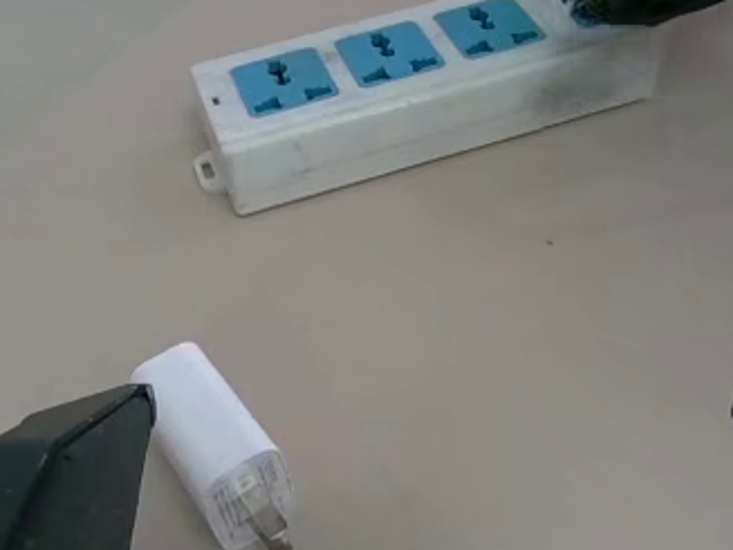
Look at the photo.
Query: camera distance: the spot at pixel (256, 147) less than the spot at pixel (664, 63)?
Result: Yes
Query: camera distance: the spot at pixel (595, 328) less than the spot at pixel (460, 537)?
Result: No
Query: camera distance: the spot at pixel (178, 129) less than the spot at pixel (122, 367)?
Result: No
Query: Range to the spot at pixel (608, 378)? Roughly is fine.
Result: 26 centimetres
Query: Quick check: how far is the spot at pixel (122, 367) from the spot at pixel (256, 147)? Roughly is fine.
Result: 9 centimetres
